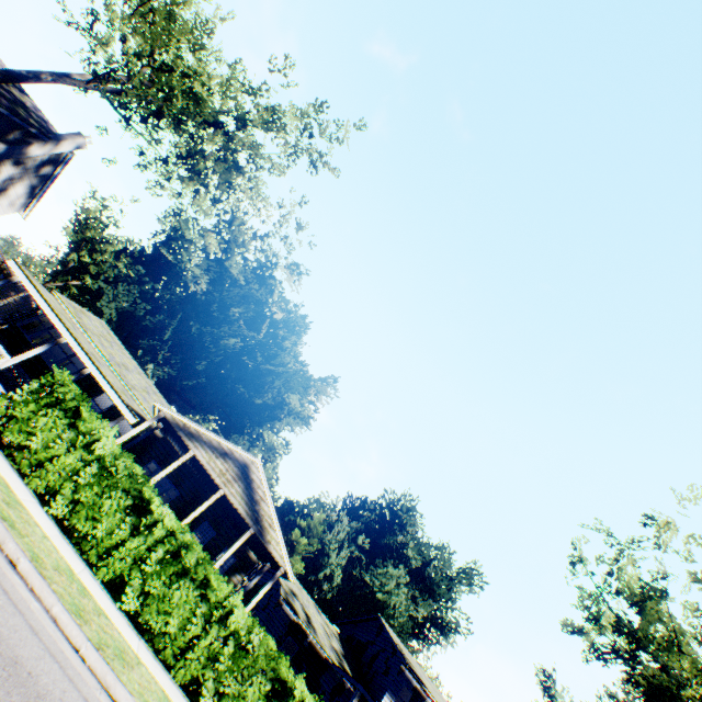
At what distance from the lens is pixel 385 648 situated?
27.8 metres

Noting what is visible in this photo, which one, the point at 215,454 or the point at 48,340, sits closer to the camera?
the point at 215,454

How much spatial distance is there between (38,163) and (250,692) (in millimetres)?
35074

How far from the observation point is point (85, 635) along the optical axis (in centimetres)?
459

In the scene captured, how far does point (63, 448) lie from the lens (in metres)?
7.84

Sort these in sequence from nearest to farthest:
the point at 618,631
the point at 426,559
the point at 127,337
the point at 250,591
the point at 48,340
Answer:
the point at 618,631, the point at 48,340, the point at 250,591, the point at 127,337, the point at 426,559

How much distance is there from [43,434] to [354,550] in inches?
1875

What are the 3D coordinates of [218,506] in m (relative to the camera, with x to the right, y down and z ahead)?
(-8.11, 9.52, 21.53)

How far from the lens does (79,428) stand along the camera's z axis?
8094mm

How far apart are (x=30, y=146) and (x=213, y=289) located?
27317mm

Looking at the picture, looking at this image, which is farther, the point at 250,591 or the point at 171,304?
the point at 171,304

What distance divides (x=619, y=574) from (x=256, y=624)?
25.2m

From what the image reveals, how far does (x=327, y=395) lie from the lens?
5706 centimetres

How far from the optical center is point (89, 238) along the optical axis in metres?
42.2

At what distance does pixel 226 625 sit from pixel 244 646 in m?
0.66

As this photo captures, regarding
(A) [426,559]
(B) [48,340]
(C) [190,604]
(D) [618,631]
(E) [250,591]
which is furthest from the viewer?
(A) [426,559]

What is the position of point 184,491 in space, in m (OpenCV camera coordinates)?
(-9.68, 8.21, 20.45)

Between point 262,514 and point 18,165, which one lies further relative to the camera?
point 18,165

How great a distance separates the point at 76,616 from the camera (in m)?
4.76

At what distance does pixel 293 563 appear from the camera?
39.4 meters

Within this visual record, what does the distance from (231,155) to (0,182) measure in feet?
64.8

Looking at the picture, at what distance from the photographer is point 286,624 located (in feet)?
76.4

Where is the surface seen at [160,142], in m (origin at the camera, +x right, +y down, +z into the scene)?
(-9.02, -9.91, 16.64)
